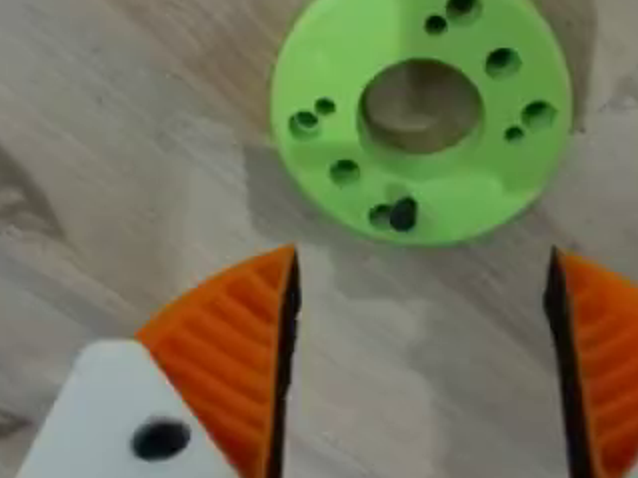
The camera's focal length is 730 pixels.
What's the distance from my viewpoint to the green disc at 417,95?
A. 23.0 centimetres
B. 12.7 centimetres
A

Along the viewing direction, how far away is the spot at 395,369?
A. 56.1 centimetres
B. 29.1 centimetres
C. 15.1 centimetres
B

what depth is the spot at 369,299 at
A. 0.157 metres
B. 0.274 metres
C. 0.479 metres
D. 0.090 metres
B

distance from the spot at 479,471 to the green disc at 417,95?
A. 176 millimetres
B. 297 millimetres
A

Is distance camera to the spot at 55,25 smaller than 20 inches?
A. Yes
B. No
A

